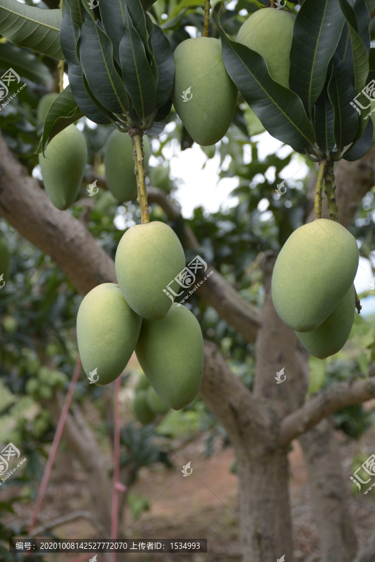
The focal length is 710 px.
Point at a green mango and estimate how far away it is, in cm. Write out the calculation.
Pixel: (313, 273)
Endpoints: (291, 327), (336, 222)
Apparent span = √((336 − 291)² + (327 − 222)²) = 114 px
Real span ≈ 10.8 cm
Distance = focal length × real span / apparent span = 710 × 10.8 / 114 = 67.3 cm
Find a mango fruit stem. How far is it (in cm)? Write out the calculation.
Pixel: (140, 173)
Endpoints: (135, 128), (145, 223)
Apparent span = √((145 − 135)² + (223 − 128)²) = 96 px
Real span ≈ 9.6 cm
Distance = focal length × real span / apparent span = 710 × 9.6 / 96 = 71.0 cm
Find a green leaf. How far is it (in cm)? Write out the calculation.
Pixel: (266, 95)
Endpoints: (219, 28), (307, 145)
Apparent span = √((307 − 219)² + (145 − 28)²) = 146 px
Real span ≈ 14.7 cm
Distance = focal length × real span / apparent span = 710 × 14.7 / 146 = 71.5 cm
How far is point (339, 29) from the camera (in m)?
0.682
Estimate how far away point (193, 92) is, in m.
0.723
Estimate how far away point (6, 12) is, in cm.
80.0
